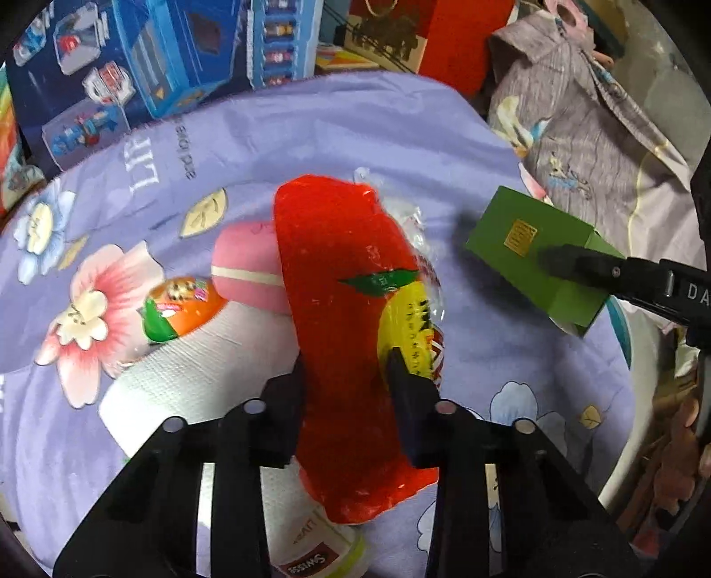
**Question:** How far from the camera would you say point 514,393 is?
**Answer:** ~19.0 cm

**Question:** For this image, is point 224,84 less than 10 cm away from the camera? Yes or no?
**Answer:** no

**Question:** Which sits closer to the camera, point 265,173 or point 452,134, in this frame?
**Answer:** point 265,173

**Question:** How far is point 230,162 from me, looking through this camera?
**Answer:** ~25.4 cm

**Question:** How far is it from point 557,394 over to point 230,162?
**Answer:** ~41.2 cm

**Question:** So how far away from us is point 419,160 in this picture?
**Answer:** ~28.9 cm

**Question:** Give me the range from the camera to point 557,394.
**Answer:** ~19.2 cm

